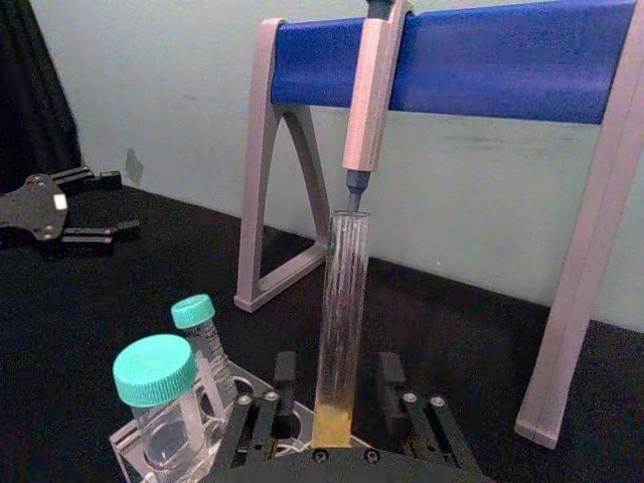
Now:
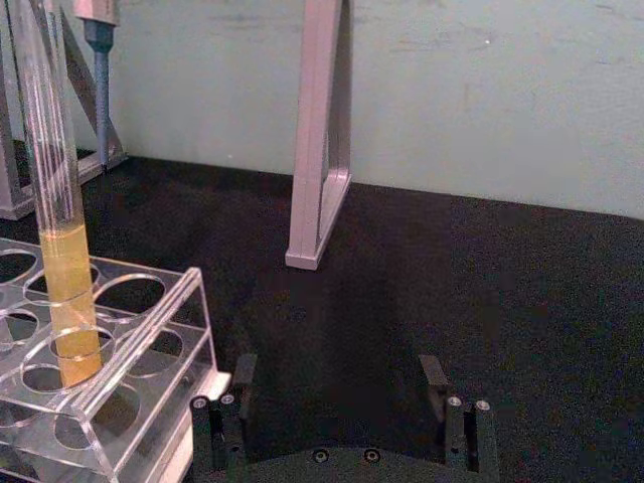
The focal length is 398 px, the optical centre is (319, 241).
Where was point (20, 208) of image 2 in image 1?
[255, 303]
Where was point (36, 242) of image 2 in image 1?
[267, 340]
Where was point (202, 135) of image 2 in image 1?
[414, 240]
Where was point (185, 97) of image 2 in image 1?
[404, 203]
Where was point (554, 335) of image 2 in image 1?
out of view
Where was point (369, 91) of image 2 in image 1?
[626, 223]
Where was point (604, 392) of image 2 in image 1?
out of view
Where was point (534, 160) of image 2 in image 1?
out of view
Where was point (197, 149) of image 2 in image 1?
[406, 251]
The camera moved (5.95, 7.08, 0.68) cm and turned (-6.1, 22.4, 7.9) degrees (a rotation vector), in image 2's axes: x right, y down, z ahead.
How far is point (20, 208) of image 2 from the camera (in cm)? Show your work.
In image 1: (255, 303)
Lens distortion: small
With the camera's turn undone = (255, 303) rotated by (6.1, -22.4, -7.9) degrees = (86, 287)
Shift in y = 287 - 208 = 79 px
Pixels from centre = 287 - 241 = 46 px
Depth = (focal length × move down - pixels from centre × move ahead) / shift = (398 × 7.08 - 46 × 0.68) / 79 = (2817.84 - 31.28) / 79 = 2786.56 / 79 = 35.3 cm
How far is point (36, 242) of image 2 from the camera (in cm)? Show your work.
In image 1: (267, 340)
Lens distortion: small
With the camera's turn undone = (267, 340) rotated by (6.1, -22.4, -7.9) degrees = (108, 324)
Shift in y = 324 - 242 = 82 px
Pixels from centre = 324 - 241 = 83 px
Depth = (focal length × move down - pixels from centre × move ahead) / shift = (398 × 7.08 - 83 × 0.68) / 82 = (2817.84 - 56.44) / 82 = 2761.4 / 82 = 33.7 cm
